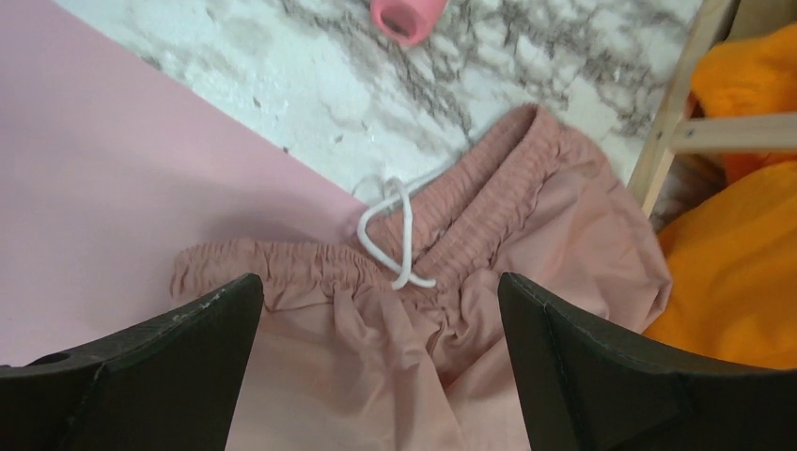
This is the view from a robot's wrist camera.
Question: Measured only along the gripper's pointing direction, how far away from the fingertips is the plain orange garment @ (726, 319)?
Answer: 1.8 inches

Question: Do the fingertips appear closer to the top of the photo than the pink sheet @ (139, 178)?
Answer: no

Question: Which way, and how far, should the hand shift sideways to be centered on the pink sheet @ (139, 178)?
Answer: left 5.8 inches

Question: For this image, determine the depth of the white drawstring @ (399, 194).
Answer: 11.2 inches

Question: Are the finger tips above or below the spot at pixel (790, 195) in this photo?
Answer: below

